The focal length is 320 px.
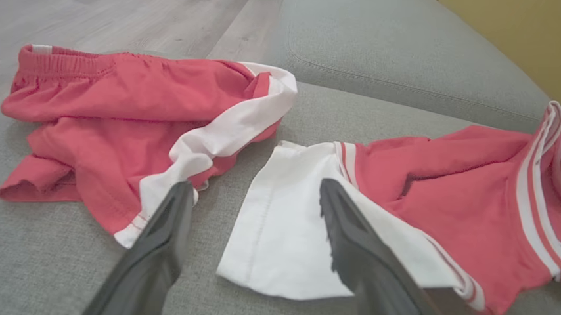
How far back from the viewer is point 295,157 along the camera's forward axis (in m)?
0.22

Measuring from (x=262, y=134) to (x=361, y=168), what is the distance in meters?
0.08

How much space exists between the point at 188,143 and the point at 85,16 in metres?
1.46

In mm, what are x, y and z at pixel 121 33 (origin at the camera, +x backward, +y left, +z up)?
(-1241, 640, 504)

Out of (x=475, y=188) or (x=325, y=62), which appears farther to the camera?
(x=325, y=62)

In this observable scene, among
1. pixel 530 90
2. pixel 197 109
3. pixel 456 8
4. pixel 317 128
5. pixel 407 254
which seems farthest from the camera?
pixel 456 8

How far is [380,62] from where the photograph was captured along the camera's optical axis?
0.56 m

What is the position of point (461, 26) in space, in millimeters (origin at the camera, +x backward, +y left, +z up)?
(-879, -476, 347)

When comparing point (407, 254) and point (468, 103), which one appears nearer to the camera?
point (407, 254)

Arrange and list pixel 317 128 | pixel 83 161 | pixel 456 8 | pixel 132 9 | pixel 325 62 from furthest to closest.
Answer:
pixel 132 9
pixel 456 8
pixel 325 62
pixel 317 128
pixel 83 161

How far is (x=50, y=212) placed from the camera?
0.575 feet

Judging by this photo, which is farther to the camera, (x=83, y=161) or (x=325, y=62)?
(x=325, y=62)

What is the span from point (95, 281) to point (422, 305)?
153 mm

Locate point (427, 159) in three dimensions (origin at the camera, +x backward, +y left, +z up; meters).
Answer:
(-0.247, -0.109, -0.001)

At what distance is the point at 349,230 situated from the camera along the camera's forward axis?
8.3 cm

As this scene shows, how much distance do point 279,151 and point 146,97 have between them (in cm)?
9.7

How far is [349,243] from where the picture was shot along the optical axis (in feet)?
0.26

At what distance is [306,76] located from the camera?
0.55 m

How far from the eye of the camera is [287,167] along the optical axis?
21.7 centimetres

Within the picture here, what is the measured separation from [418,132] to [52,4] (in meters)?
1.66

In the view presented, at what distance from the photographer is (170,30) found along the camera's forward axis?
4.484 ft

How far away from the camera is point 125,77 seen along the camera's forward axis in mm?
214

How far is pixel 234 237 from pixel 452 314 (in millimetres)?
128
